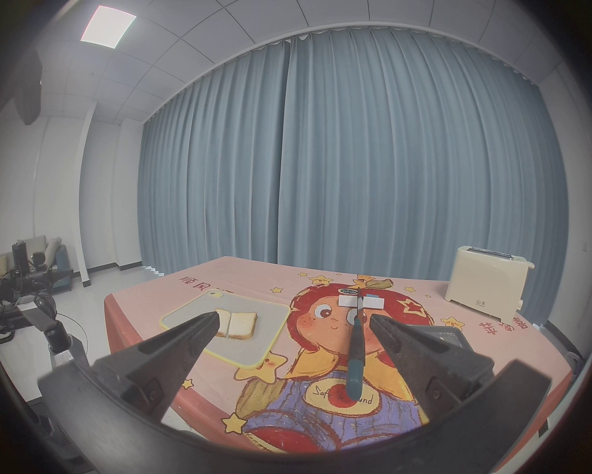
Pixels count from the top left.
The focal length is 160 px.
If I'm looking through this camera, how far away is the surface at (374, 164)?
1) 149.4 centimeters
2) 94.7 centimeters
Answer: 2)
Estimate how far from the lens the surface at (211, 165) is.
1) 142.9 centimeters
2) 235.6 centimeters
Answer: 1)
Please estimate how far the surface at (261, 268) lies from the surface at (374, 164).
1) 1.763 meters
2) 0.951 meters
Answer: 2)
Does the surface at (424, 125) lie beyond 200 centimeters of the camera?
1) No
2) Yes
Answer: 1)
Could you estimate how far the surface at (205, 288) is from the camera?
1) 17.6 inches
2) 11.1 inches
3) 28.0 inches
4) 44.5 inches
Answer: 1)
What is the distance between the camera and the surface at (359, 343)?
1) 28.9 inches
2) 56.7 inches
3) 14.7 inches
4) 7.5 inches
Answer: 4)
